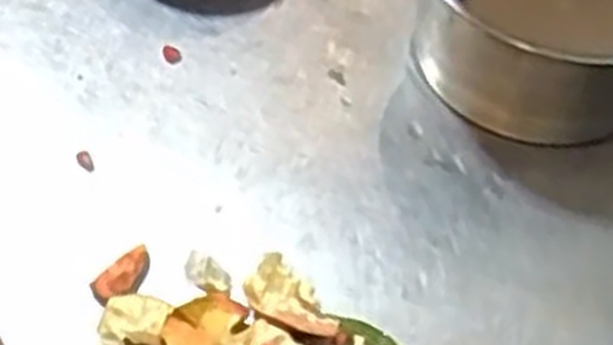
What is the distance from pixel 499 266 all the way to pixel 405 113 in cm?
9.9

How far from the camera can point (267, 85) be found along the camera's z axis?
0.577 meters

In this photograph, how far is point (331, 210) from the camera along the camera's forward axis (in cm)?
53.0

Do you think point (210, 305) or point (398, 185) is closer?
point (210, 305)

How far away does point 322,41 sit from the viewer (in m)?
0.599

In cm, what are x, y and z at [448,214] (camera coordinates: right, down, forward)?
(7.0, 2.1, 53.4)

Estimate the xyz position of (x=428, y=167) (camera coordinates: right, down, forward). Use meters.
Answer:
(0.063, -0.003, 0.549)

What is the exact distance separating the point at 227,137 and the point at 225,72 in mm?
46

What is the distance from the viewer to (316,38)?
600mm

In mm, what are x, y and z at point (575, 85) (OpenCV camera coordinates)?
(129, -43, 520)

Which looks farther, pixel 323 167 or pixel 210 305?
pixel 323 167

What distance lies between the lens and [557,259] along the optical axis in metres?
0.525

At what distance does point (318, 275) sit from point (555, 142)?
150 millimetres

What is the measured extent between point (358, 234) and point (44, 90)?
0.190m

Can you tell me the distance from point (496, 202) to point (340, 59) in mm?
120

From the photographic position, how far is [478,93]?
55.4cm

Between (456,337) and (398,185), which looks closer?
(456,337)

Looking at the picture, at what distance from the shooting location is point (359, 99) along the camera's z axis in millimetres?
572

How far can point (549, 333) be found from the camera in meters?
0.498

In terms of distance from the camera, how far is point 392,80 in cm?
58.3
